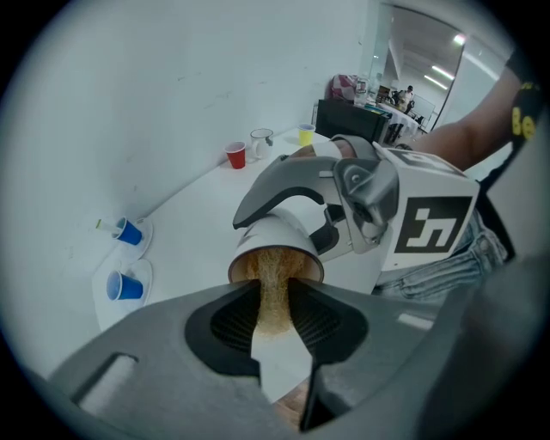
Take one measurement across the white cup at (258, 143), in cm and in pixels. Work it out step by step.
True span: about 7.7 cm
Edges: (250, 144), (273, 143)
Span in pixels = sqrt((273 - 250)^2 + (144 - 143)^2) = 23 px
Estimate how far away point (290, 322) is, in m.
0.092
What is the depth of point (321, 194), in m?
0.101
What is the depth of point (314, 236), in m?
0.156
